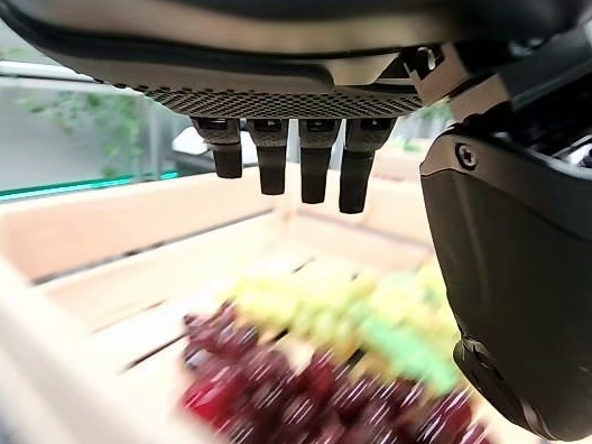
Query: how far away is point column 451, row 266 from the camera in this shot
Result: 8.4 cm
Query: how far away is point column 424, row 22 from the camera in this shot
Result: 5.1 cm
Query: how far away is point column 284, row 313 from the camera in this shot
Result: 33.7 cm
